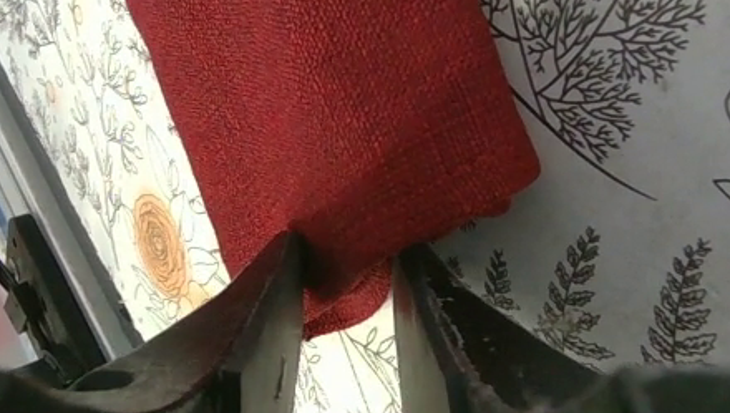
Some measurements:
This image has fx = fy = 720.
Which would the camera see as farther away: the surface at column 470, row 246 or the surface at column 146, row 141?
surface at column 146, row 141

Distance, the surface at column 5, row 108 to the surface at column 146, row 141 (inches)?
6.4

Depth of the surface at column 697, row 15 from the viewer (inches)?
3.8

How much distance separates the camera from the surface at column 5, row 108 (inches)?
13.9

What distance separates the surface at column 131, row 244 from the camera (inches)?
10.6

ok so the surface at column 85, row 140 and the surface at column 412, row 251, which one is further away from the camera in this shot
surface at column 85, row 140

